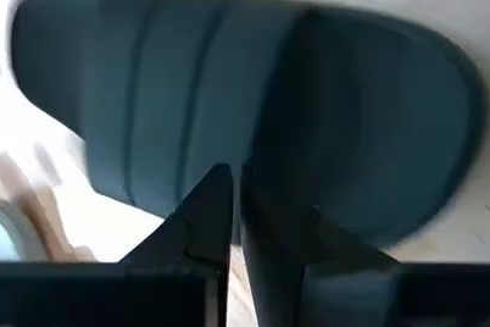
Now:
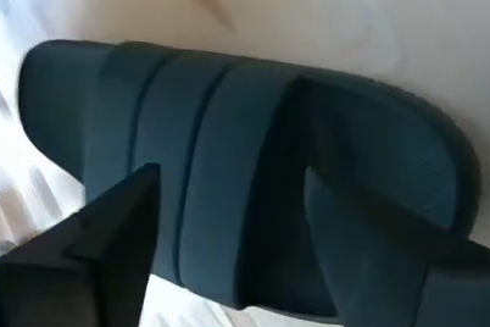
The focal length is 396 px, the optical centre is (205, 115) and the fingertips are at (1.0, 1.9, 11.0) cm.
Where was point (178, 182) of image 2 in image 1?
[180, 124]
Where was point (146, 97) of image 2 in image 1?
[146, 41]
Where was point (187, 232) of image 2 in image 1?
[191, 173]
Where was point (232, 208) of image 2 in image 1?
[236, 146]
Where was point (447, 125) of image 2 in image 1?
[459, 50]
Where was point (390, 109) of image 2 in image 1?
[401, 35]
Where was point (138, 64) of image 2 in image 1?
[133, 8]
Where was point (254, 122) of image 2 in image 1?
[259, 57]
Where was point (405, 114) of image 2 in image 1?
[416, 39]
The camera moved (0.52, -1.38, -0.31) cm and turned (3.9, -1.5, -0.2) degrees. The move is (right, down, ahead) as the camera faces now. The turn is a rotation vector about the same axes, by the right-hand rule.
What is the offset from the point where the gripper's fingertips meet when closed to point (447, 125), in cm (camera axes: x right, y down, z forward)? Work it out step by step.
Same point in image 1: (459, 50)
Lens distortion: small
With the camera's turn undone = (459, 50) rotated by (-3.9, 1.5, 0.2) degrees = (472, 77)
Shift in y = 77 - 125 = -48 px
Pixels from centre = 77 - 115 = -38 px
Depth = (focal length × move down - pixels from centre × move ahead) / shift = (396 × (-1.38) - (-38) × (-0.31)) / (-48) = (-546.48 - 11.78) / (-48) = -558.26 / (-48) = 11.6 cm
Right of the camera = (x - centre x) × depth / focal length = (447 - 205) × 11.6 / 396 = 7.1 cm
Down from the camera = (y - centre y) × depth / focal length = (125 - 115) × 11.6 / 396 = 0.3 cm
From the fingertips = (right, down, depth) - fingertips = (7.1, 0.3, 11.6) - (1.0, 1.9, 11.0) = (6.1, -1.6, 0.6) cm
Would closing now pinch that exact spot? no
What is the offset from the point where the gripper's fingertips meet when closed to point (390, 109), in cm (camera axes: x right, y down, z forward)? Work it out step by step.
Same point in image 1: (401, 35)
Lens distortion: small
With the camera's turn undone = (401, 35) rotated by (-3.9, 1.5, 0.2) degrees = (412, 63)
Shift in y = 63 - 109 = -46 px
Pixels from centre = 63 - 115 = -52 px
Depth = (focal length × move down - pixels from centre × move ahead) / shift = (396 × (-1.38) - (-52) × (-0.31)) / (-46) = (-546.48 - 16.12) / (-46) = -562.6 / (-46) = 12.2 cm
Right of the camera = (x - centre x) × depth / focal length = (390 - 205) × 12.2 / 396 = 5.7 cm
Down from the camera = (y - centre y) × depth / focal length = (109 - 115) × 12.2 / 396 = -0.2 cm
From the fingertips = (right, down, depth) - fingertips = (5.7, -0.2, 12.2) - (1.0, 1.9, 11.0) = (4.7, -2.1, 1.2) cm
Would closing now pinch that exact spot? no
